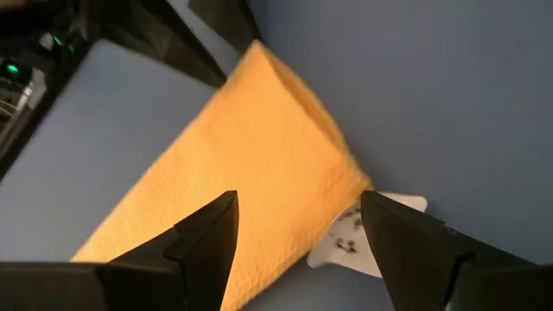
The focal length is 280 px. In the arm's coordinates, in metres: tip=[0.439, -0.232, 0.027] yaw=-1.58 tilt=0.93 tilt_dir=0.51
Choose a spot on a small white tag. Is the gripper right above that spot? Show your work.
Small white tag: pixel (344, 245)
Spot straight below the gripper: (330, 217)
Gap right in the picture ≈ 0.004 m
Gap up in the picture ≈ -0.012 m
Picture right, in the arm's axes = (cos(yaw), sin(yaw)) = (cos(-1.58), sin(-1.58)) = (-0.009, -1.000)
Picture up, in the arm's axes = (-sin(yaw), cos(yaw)) = (1.000, -0.009)
Move = gap right × picture right + gap up × picture up = 0.004 × (-0.009, -1.000) + (-0.012) × (1.000, -0.009) = (-0.012, -0.004) m
Goal = tip + move = (0.439, -0.232) + (-0.012, -0.004) = (0.427, -0.236) m
Length of the move = √((-0.012)² + (-0.004)²) = 0.013 m
Lined up (within 0.02 m)? 0.013 < 0.02, so yes
